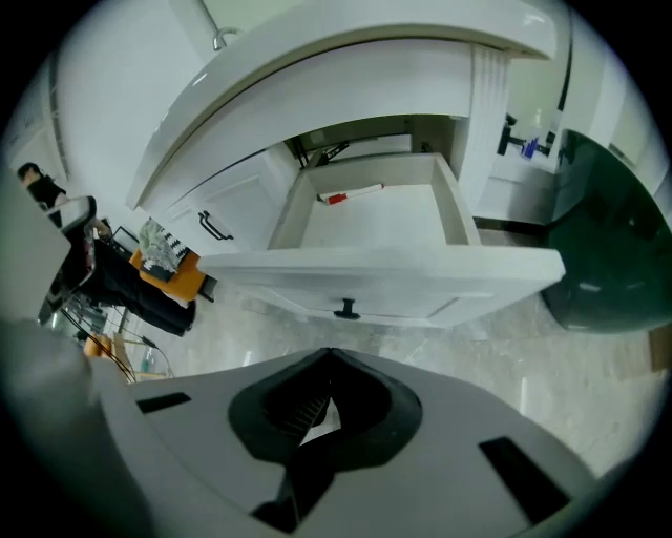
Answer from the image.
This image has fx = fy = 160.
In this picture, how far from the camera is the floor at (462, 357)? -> 0.473 m
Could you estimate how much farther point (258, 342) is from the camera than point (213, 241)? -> 0.275 m
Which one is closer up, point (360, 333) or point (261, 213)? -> point (261, 213)
